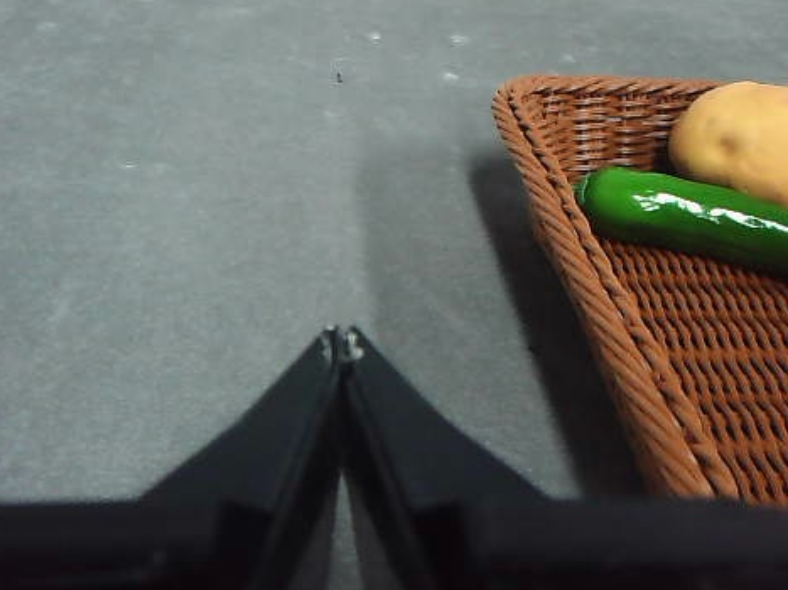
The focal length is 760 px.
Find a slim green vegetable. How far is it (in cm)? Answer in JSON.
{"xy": [630, 206], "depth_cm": 33.4}
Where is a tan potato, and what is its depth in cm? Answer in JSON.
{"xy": [773, 142], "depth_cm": 32.3}
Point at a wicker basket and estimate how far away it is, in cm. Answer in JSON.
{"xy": [736, 373], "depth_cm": 28.2}
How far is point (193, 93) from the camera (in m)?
0.472
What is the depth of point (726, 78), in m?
0.545
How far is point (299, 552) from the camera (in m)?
0.089
